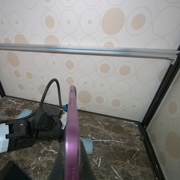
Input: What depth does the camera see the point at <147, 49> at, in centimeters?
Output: Approximately 53.7 centimeters.
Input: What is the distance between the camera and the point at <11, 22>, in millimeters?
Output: Approximately 546 millimeters.
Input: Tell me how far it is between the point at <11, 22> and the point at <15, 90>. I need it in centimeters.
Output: Approximately 51.4 centimeters.
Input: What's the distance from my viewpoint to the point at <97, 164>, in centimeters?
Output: Approximately 49.0 centimeters.
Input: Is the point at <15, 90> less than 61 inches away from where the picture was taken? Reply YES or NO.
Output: YES.
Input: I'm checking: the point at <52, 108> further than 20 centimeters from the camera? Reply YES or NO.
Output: YES.
